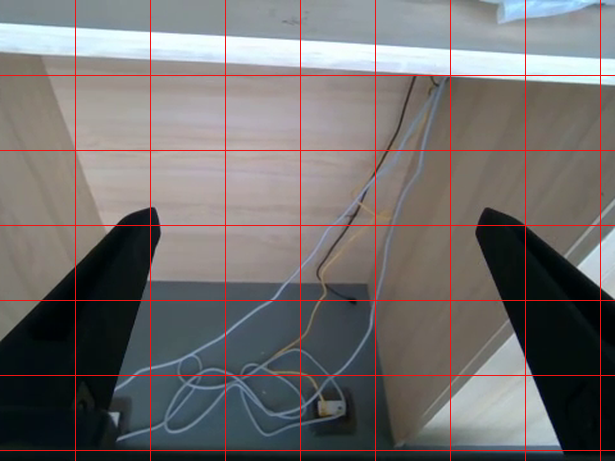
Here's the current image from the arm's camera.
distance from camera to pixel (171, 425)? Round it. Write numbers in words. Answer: one hundred five centimetres
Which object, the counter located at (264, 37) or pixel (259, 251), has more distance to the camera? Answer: pixel (259, 251)
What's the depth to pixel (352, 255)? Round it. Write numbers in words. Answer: one hundred twenty-five centimetres
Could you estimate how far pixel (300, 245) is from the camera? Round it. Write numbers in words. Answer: one hundred twenty-one centimetres
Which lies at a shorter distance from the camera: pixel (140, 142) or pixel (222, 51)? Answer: pixel (222, 51)
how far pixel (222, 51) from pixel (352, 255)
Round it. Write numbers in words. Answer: one hundred three centimetres
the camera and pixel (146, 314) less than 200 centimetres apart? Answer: yes
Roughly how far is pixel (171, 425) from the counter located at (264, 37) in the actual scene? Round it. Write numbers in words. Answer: one hundred four centimetres
